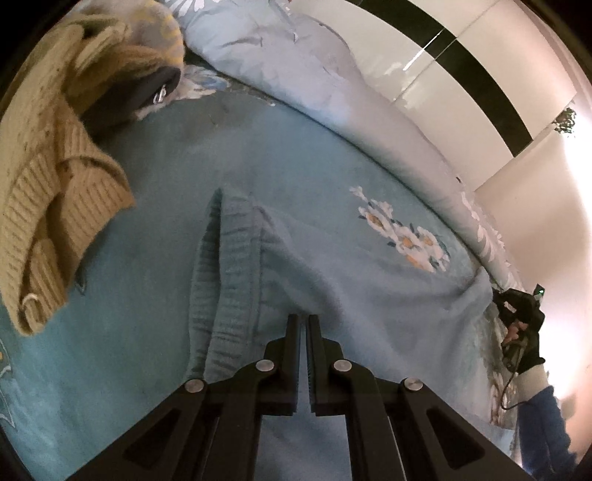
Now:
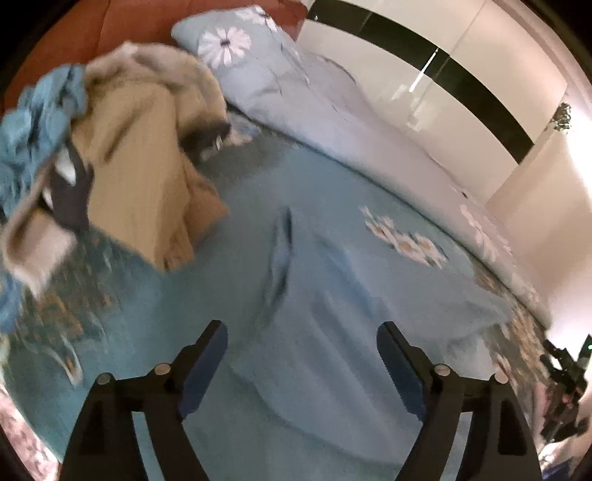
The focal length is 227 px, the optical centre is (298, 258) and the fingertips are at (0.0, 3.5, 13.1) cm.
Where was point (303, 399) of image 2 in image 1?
out of view
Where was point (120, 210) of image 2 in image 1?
out of view
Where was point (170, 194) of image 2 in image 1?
[20, 186]
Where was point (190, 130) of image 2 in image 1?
[113, 78]
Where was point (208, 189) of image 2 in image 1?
[103, 167]
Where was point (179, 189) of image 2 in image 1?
[36, 176]
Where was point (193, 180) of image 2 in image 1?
[76, 156]
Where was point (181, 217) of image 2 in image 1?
[37, 225]
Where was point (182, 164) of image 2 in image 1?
[55, 128]
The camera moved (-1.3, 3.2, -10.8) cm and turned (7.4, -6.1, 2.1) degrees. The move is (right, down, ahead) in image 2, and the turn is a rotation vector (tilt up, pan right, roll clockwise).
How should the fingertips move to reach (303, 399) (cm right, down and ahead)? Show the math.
Same point in image 1: out of view, so can't triangulate
Depth by eye ~ 17.0 cm
Right of the camera ~ 0.4 cm
Down from the camera ~ 12.2 cm
Offset = (right, down, depth) - fingertips = (0.4, 12.2, 17.0) - (0.0, 3.5, 13.1) = (0.4, 8.7, 3.9) cm
Between the fingers? no
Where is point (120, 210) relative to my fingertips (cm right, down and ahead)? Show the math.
Same point in image 1: out of view, so can't triangulate
Depth by eye ~ 15.0 cm
Right of the camera ~ -15.6 cm
Down from the camera ~ -4.2 cm
Offset = (right, down, depth) - fingertips = (-15.6, -4.2, 15.0) - (0.0, 3.5, 13.1) = (-15.6, -7.7, 1.9) cm
Between the fingers? no
